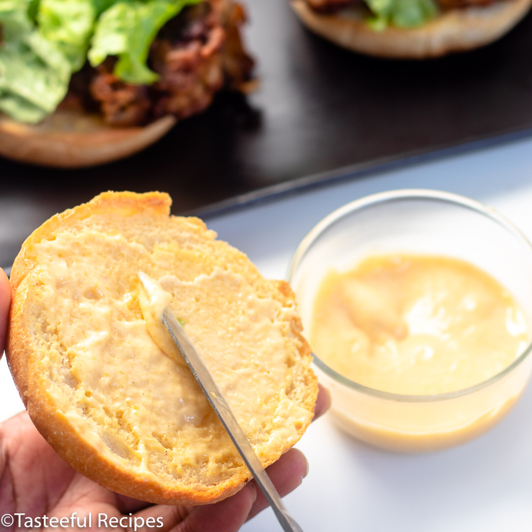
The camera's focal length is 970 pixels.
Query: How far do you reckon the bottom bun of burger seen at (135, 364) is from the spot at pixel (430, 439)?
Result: The bottom bun of burger seen at (135, 364) and the spot at pixel (430, 439) sit about 10.9 cm from each other.
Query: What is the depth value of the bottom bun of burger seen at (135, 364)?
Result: From where the picture was taken, the bottom bun of burger seen at (135, 364) is about 28.8 cm away.
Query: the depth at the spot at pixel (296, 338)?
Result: Relative to the camera, the spot at pixel (296, 338) sits at a depth of 31.4 cm.
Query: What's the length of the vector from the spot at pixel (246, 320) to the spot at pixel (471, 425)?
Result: The distance from the spot at pixel (246, 320) to the spot at pixel (471, 425) is 8.8 cm.
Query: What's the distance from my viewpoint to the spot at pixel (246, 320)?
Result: Seen from the camera, the spot at pixel (246, 320) lies at a depth of 31.0 cm.
